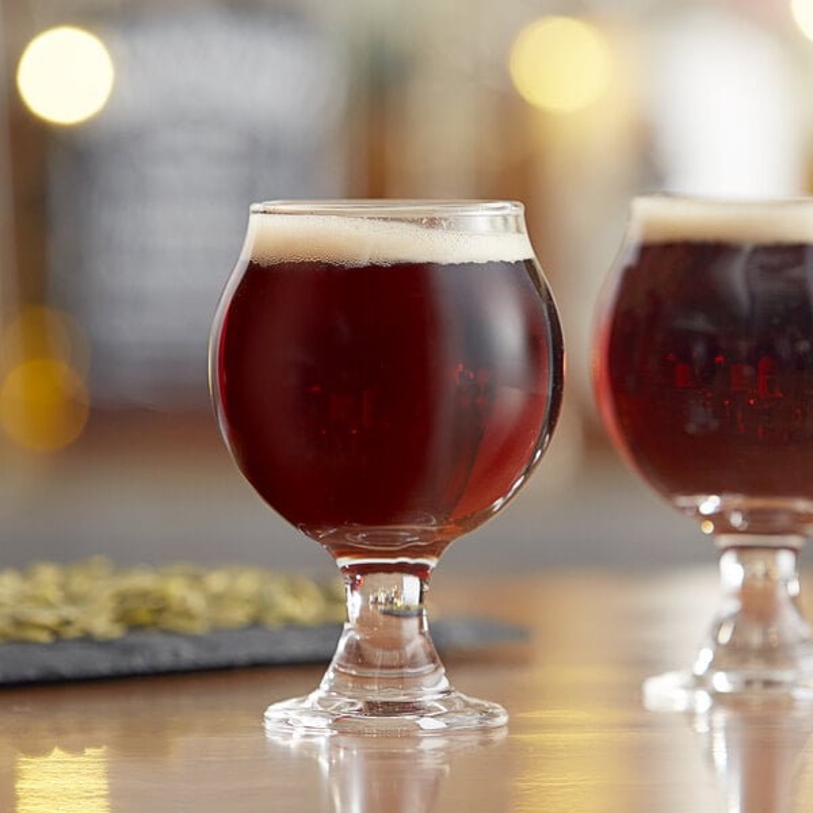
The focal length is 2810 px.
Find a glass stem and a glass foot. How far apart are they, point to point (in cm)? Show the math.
Glass stem: pixel (385, 640), depth ≈ 56.4 cm
Glass foot: pixel (382, 716), depth ≈ 55.7 cm
Offset in the image plane ≈ 1.4 cm
Depth offset = 56.4 − 55.7 = 0.7 cm
Straight-line distance = √(offset in the image plane² + depth offset²) = √(1.4² + 0.7²) = 1.6 cm
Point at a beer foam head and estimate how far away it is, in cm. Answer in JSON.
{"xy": [376, 241], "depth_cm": 55.9}
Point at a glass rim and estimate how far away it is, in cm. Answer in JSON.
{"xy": [390, 206], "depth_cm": 56.0}
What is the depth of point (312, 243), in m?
0.563
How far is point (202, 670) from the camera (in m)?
0.635
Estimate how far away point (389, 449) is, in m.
0.557
